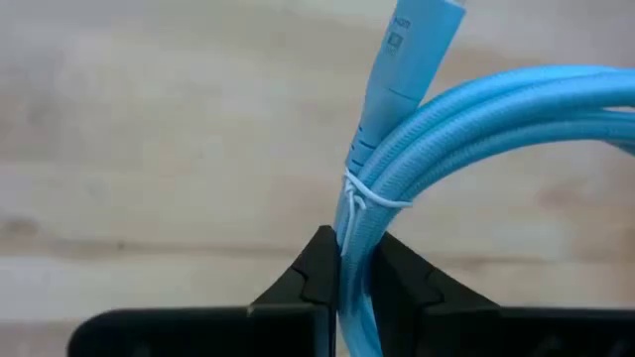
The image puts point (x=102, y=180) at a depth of 210 mm.
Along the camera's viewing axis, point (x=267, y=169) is 229 mm out.
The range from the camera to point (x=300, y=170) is 233 mm.
